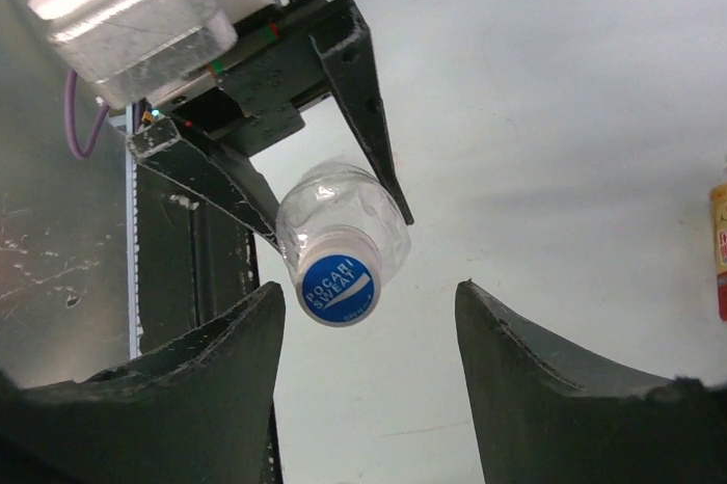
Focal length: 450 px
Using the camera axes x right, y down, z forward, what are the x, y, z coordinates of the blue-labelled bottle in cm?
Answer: -1.0, 0.0, 16.7
